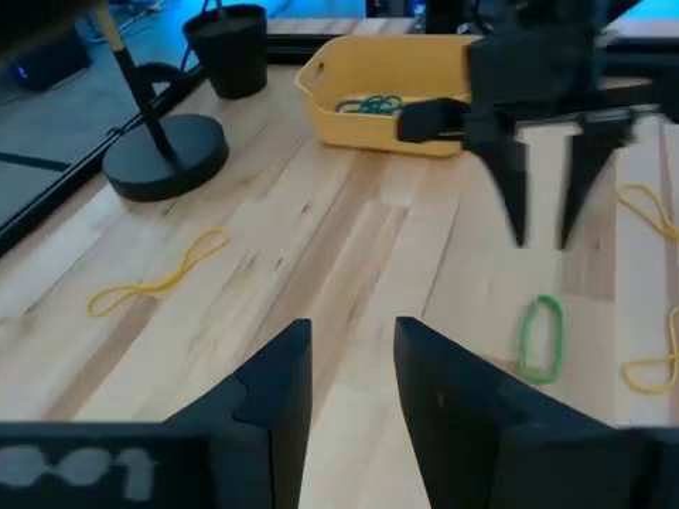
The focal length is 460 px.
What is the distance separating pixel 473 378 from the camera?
75 millimetres

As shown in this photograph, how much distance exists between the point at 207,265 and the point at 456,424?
0.391 m

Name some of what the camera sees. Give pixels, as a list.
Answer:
- green band [541, 337]

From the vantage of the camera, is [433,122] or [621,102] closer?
[621,102]

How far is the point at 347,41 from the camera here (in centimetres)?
58.4

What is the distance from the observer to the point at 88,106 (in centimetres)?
277.1

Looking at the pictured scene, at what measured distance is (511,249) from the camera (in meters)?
0.407

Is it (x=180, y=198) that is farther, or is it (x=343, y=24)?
(x=343, y=24)

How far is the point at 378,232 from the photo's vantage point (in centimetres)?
44.1

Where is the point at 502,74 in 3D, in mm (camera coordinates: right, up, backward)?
(87, 97, -250)

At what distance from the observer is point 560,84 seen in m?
0.244

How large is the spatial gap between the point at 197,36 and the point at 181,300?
398 mm

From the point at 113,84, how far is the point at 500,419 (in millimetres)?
3477

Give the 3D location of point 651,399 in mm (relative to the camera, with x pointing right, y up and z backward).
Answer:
(200, -94, -302)

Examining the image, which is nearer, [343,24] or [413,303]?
[413,303]

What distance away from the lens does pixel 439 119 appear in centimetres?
31.0

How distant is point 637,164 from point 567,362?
0.256 meters

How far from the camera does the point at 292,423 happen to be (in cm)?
6.8
